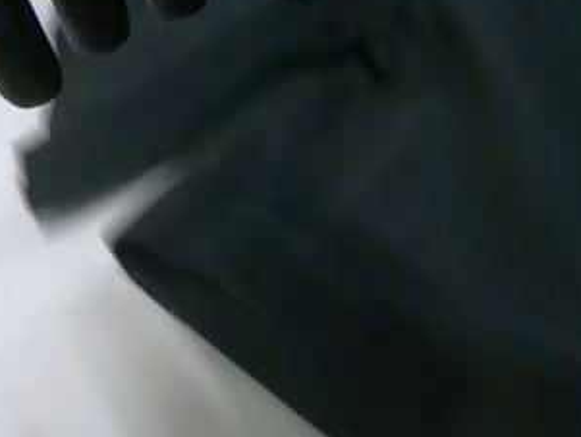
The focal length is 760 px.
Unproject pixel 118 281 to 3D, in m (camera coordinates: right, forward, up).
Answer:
(-0.066, 0.292, -0.024)

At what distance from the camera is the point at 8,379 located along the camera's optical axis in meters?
0.276

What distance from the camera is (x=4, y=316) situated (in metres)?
0.302

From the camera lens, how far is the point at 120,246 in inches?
11.87

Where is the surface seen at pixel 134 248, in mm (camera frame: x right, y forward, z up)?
(-61, 297, -12)

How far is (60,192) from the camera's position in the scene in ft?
1.137

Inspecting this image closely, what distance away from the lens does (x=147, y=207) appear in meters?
0.313

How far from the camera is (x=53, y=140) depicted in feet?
1.207

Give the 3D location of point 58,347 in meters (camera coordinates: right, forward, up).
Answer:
(-0.085, 0.277, -0.047)

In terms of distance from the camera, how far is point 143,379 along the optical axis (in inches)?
9.90

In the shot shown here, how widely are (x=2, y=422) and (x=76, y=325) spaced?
4.2 centimetres

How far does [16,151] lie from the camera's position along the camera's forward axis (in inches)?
15.41

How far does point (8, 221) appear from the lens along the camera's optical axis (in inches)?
13.75
